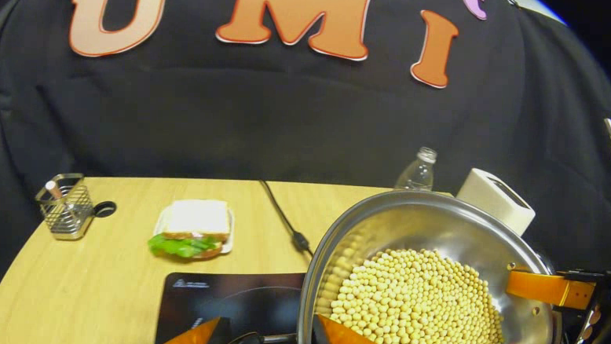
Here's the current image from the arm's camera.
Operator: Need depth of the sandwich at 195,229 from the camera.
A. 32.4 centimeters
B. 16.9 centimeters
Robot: A
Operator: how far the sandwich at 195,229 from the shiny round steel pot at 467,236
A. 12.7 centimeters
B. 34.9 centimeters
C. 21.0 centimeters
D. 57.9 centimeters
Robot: B
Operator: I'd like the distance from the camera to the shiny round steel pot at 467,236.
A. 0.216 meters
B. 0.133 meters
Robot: A
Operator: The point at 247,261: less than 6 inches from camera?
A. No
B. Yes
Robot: A
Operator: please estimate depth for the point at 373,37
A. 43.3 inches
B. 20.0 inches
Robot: B
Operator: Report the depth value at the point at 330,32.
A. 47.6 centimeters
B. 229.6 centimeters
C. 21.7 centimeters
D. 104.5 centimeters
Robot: A
